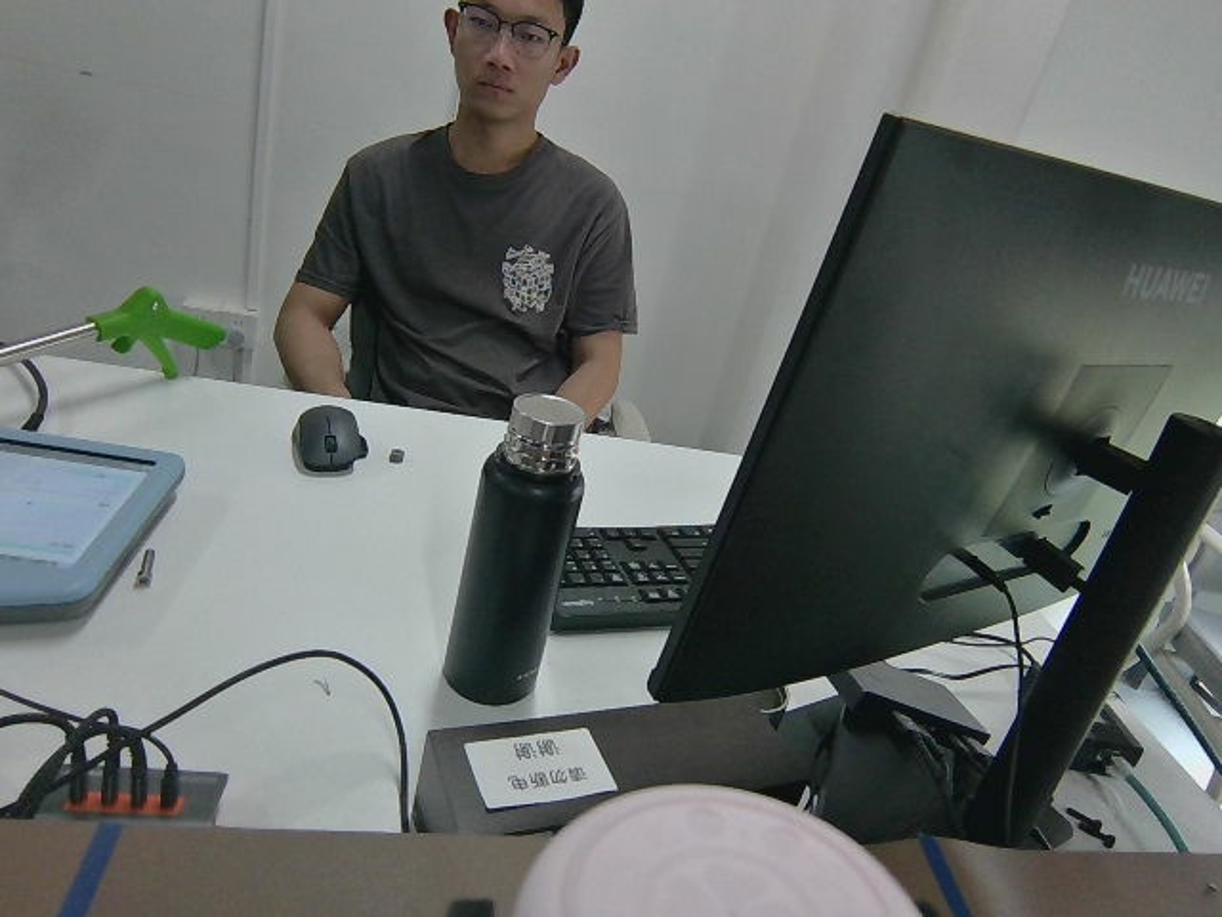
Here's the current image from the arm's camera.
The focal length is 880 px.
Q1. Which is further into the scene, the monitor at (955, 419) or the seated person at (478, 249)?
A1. seated person

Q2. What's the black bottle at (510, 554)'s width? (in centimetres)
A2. 6.6

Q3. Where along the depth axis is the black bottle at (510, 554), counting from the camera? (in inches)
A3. 23.1

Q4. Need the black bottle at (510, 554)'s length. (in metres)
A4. 0.230

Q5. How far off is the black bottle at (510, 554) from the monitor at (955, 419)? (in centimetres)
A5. 29.0

